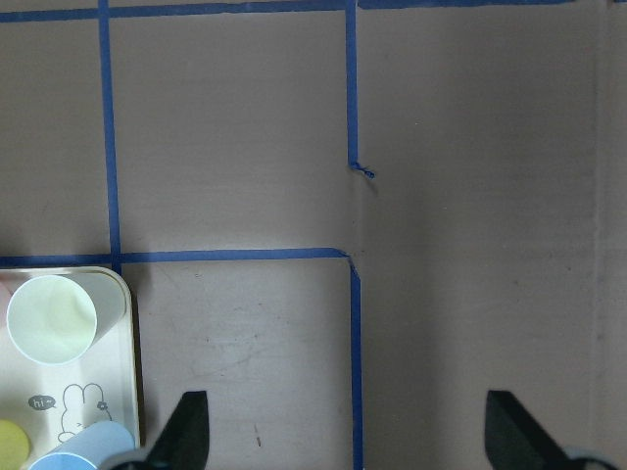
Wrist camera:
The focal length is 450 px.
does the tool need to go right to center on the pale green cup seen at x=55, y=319 No.
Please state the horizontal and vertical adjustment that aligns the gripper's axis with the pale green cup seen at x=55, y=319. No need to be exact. The gripper should go 10 inches to the left and 2 inches down.
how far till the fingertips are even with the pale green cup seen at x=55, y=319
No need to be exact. About 11 inches, forward only.
